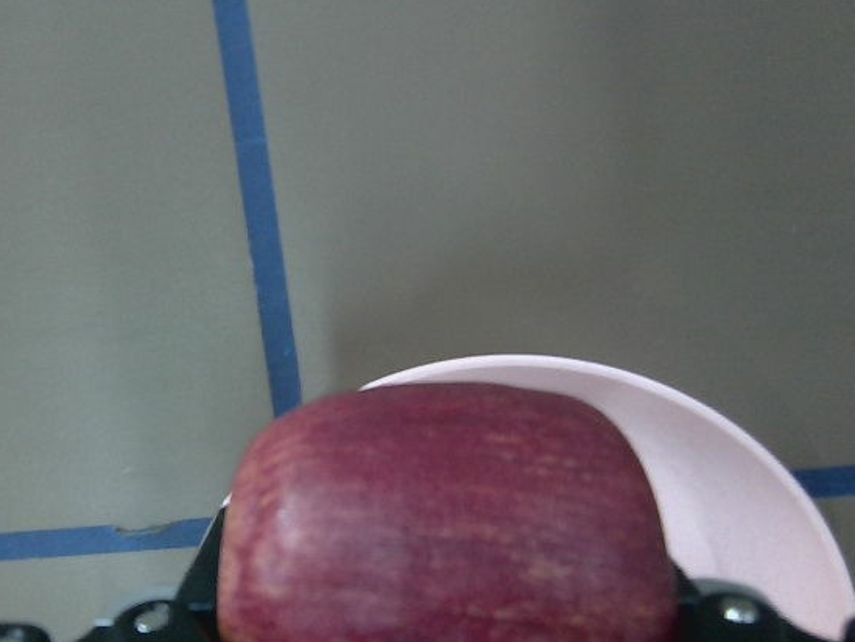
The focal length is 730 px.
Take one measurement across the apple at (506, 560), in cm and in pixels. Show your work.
Actual size ≈ 7.0 cm
Opposite edges: (220, 560), (670, 560)
Apparent size = 670 - 220 = 450 px
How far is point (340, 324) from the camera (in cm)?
22.5
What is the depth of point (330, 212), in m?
0.219
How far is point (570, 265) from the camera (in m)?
0.217
